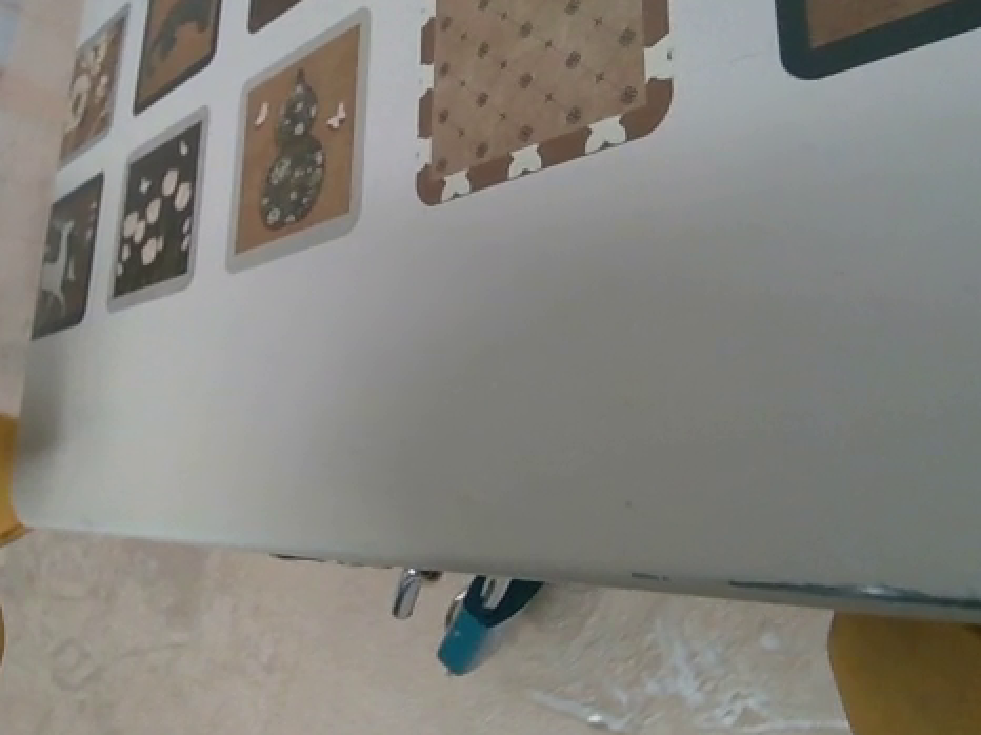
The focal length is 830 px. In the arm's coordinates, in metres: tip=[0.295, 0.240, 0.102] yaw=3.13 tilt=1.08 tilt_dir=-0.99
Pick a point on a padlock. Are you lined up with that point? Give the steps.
Padlock: at (487, 624)
Going straight down, the gripper lands at: (459, 597)
Gap right in the picture ≈ -0.066 m, ignoring height (the point only appears right of the landing spot because of the viewpoint)
Gap up in the picture ≈ -0.005 m
Picture right, in the arm's axes = (cos(yaw), sin(yaw)) = (cos(3.13), sin(3.13)) = (-1.000, 0.012)
Picture up, in the arm's axes = (-sin(yaw), cos(yaw)) = (-0.012, -1.000)
Move = gap right · picture right + gap up · picture up = -0.066 · (-1.000, 0.012) + (-0.005) · (-0.012, -1.000) = (0.066, 0.004) m
Target = tip + move = (0.295, 0.240) + (0.066, 0.004) = (0.361, 0.244) m
Distance to move = √(0.066² + 0.004²) = 0.066 m
Lined up (within 0.02 m)? 0.066 ≥ 0.02, so no
